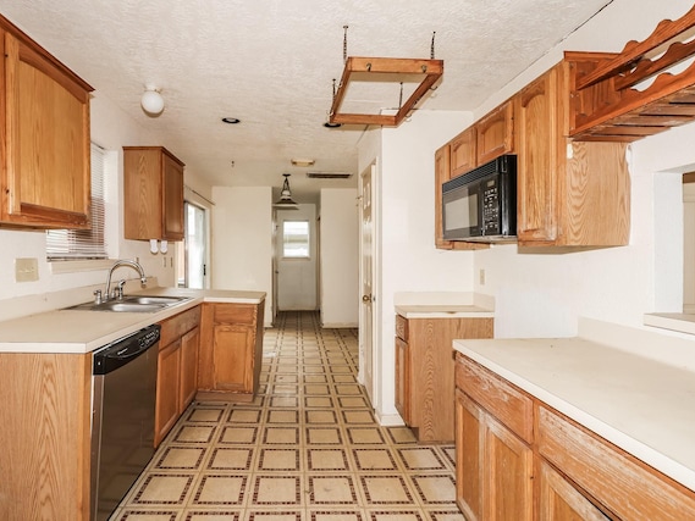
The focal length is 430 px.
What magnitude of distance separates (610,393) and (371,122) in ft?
6.08

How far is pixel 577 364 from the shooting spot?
155 cm

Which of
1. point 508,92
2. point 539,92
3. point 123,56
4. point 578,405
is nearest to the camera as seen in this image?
point 578,405

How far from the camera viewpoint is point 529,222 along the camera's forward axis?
1.89 m

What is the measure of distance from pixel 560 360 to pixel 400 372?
4.97 feet

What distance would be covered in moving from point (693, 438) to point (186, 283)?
5.26 meters

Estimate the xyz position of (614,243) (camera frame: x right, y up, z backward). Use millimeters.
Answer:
(1049, 68, -1739)

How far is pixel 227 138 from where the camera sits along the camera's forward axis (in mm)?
3937

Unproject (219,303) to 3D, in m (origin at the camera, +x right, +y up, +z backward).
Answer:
(-1.02, -0.34, -3.43)

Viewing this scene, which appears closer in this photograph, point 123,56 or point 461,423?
point 461,423

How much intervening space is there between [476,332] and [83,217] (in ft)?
7.84

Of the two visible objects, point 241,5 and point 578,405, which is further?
point 241,5

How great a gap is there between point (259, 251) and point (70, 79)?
5.15 m

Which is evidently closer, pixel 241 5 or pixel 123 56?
pixel 241 5

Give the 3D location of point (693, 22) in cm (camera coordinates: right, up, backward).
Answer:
(86, 59, -110)

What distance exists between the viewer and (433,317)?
2.82 metres

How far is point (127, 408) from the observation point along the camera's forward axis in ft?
6.62

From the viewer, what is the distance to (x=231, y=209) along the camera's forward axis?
7.09m

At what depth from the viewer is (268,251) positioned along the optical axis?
279 inches

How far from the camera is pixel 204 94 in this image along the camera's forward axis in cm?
284

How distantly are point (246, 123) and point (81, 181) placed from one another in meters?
1.62

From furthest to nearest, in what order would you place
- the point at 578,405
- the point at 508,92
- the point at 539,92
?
the point at 508,92, the point at 539,92, the point at 578,405

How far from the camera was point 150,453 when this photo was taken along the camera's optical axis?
241cm
